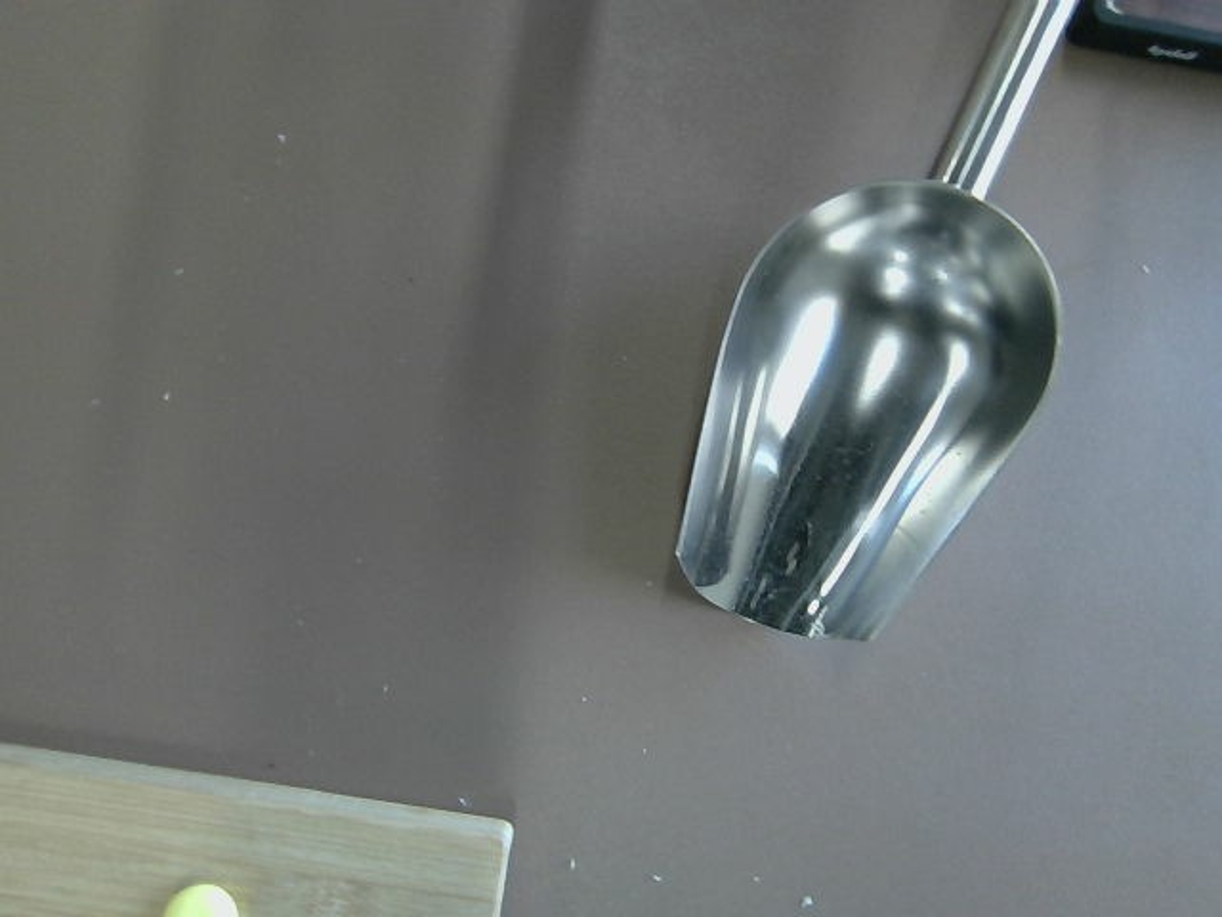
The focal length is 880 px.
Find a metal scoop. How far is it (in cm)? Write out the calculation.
Location: (869, 409)
Endpoints: (753, 265), (1056, 352)
Span in pixels = √((1056 − 753)² + (352 − 265)²) = 315 px
True span ≈ 9.3 cm
Distance = focal length × true span / span in pixels = 880 × 9.3 / 315 = 26.0 cm
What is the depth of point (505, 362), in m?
0.302
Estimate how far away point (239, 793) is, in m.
0.284
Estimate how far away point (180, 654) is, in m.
0.299
